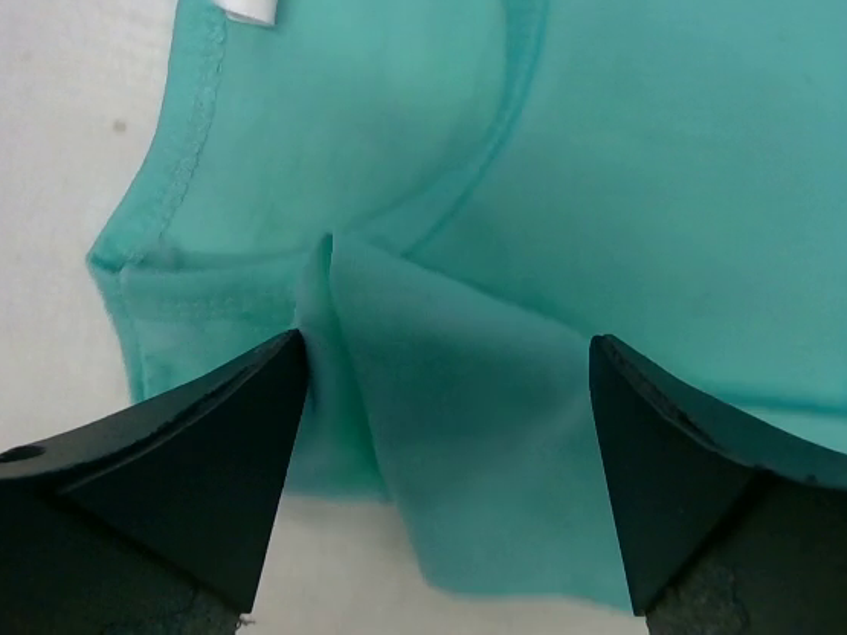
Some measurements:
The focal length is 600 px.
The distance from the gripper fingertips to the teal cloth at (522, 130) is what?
2.5 inches
